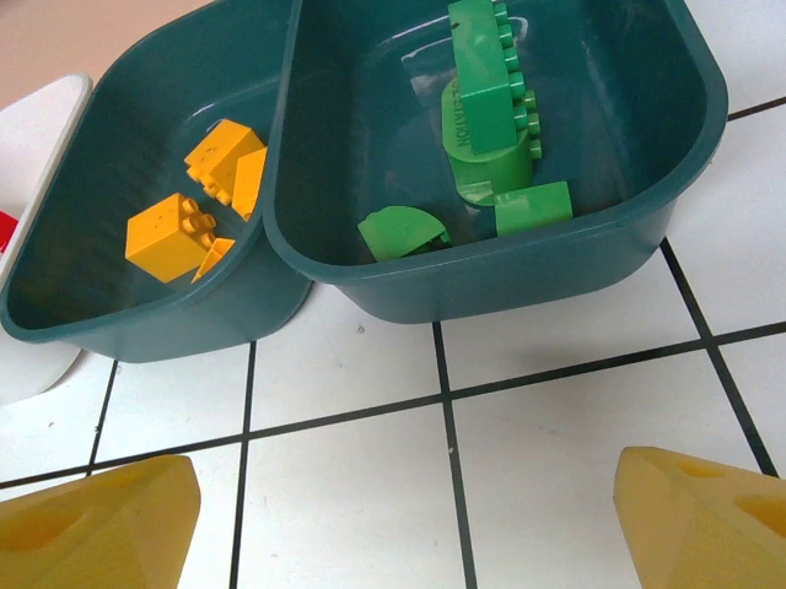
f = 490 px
Query: Is 5.6 inches more than the distance from the fingertips to the green-filled teal bin at (490, 288)?
Result: yep
